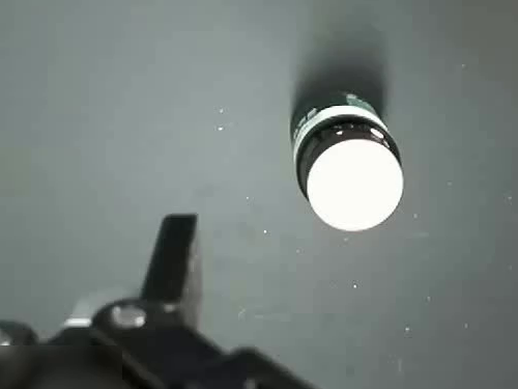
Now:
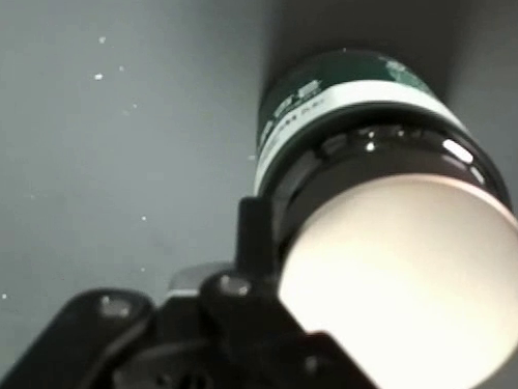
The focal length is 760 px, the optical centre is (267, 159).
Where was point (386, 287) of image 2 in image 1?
[358, 197]
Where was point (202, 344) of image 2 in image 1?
on the gripper
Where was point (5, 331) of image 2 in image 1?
hidden
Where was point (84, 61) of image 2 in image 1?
[214, 123]
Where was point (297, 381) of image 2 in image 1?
on the gripper
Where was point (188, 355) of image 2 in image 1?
on the gripper
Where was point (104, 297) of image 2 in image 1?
on the gripper
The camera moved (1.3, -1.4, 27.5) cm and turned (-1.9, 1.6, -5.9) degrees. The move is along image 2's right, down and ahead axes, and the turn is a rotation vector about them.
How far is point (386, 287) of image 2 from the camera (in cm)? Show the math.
Same point in image 1: (358, 197)
Lens distortion: small
With the camera's turn undone = (358, 197) rotated by (1.9, -1.6, 5.9) degrees = (333, 180)
Disparity in y = 180 - 287 = -107 px
Pixels from centre = 180 - 159 = 21 px
Depth = (focal length × move down - pixels from centre × move ahead) / disparity = (760 × (-1.4) - 21 × 27.5) / (-107) = (-1064 - 577.5) / (-107) = -1641.5 / (-107) = 15.3 cm
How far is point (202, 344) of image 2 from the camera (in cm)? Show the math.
Same point in image 1: it moves with the camera, so can't triangulate
Depth ≈ 11.6 cm
